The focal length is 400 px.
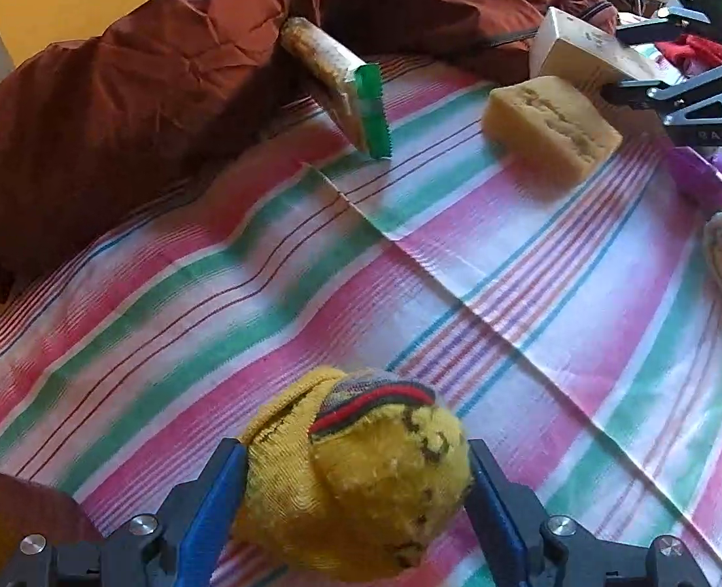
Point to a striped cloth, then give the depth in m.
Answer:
(231, 300), 0.172 m

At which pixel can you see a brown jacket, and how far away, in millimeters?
(166, 97), 149 millimeters

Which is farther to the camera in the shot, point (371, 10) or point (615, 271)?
point (371, 10)

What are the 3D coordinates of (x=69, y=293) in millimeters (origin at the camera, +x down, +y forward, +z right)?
(-4, 173, -154)

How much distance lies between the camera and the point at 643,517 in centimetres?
10.8

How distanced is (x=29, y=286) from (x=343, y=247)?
0.188 metres

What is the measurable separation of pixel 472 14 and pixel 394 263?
0.217m

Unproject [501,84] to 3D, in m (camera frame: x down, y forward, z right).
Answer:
(-0.157, 0.257, 0.103)

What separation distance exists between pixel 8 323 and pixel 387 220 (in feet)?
0.729

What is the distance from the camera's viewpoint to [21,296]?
176mm

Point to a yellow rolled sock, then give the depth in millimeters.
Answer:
[362, 483], 85 millimeters

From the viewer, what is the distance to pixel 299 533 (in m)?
0.090

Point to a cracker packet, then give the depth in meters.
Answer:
[343, 84], 0.166 meters

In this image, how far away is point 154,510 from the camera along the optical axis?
119 mm

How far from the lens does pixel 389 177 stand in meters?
0.199

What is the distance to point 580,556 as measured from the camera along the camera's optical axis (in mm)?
58

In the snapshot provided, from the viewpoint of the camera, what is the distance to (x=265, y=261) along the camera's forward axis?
18.3cm

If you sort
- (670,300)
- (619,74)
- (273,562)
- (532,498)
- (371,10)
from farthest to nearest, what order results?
1. (371,10)
2. (619,74)
3. (670,300)
4. (273,562)
5. (532,498)

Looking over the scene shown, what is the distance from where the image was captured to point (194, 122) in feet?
0.557

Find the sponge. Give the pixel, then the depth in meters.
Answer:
(552,126), 0.188 meters

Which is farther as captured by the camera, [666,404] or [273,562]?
[666,404]

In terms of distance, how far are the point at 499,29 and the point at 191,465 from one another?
331 mm
